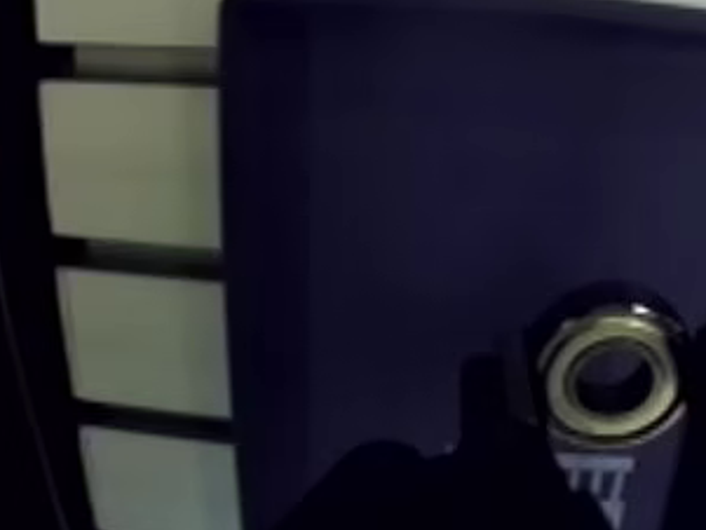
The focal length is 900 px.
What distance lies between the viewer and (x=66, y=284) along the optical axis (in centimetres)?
23.1

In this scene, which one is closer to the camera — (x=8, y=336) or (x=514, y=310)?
(x=514, y=310)

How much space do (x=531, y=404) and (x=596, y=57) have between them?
0.08 meters

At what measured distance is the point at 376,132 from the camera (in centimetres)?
20.0

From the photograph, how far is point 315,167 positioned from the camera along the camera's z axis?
8.04 inches

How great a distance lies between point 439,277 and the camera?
8.32 inches

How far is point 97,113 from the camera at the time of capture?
8.30 inches

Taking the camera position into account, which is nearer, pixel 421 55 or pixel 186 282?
pixel 421 55

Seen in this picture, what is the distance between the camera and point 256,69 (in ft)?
0.60

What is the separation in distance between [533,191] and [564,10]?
0.153ft

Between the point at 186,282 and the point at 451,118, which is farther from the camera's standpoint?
the point at 186,282

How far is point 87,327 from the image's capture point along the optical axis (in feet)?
0.77

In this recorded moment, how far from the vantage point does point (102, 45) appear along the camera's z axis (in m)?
0.21

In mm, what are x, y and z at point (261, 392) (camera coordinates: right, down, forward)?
(-22, 30, 213)

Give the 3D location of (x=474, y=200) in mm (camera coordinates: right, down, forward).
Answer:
(28, -15, 203)

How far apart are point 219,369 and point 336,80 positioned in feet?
0.28

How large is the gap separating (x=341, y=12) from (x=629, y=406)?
0.336 feet
